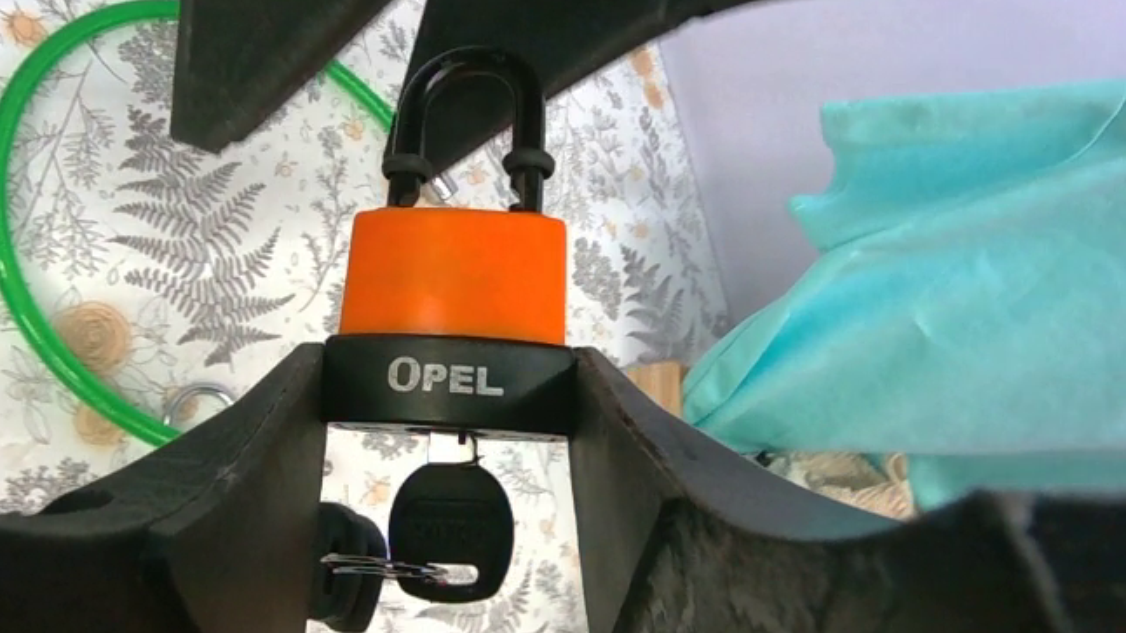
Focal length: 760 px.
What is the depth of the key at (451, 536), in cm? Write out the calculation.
Physical span: about 2.4 cm
Opposite edges: (451, 464), (451, 602)
Span in the image = 602 - 464 = 138 px
Distance = focal length * physical span / span in the image = 760 * 2.4 / 138 = 13.2 cm
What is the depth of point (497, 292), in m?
0.14
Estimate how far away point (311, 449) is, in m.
0.12
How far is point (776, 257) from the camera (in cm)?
74.4
